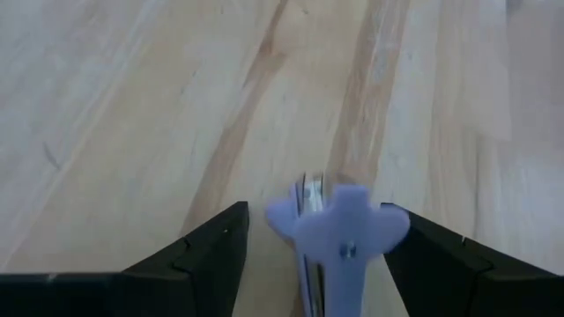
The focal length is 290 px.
How far back from the lens is the small lavender staple remover at (339,237)?
Options: 4.6 centimeters | 2.3 centimeters | 1.2 centimeters | 9.0 centimeters

9.0 centimeters

